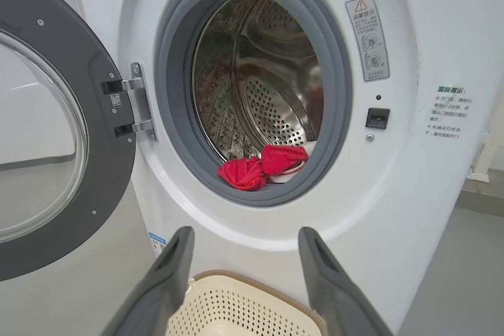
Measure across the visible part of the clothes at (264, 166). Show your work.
Real size ≈ 14.7 cm
Opposite edges: (226, 181), (305, 150)
Apparent size = √((305 − 226)² + (181 − 150)²) = 85 px
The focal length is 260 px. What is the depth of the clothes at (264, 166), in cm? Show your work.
Depth = focal length × real size ÷ apparent size = 260 × 14.7 ÷ 85 = 45.0 cm
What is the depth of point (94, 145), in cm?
43.8
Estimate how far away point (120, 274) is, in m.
0.726
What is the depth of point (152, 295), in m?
0.067
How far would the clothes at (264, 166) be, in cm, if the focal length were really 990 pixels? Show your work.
Depth = focal length × real size ÷ apparent size = 990 × 14.7 ÷ 85 = 171.2 cm
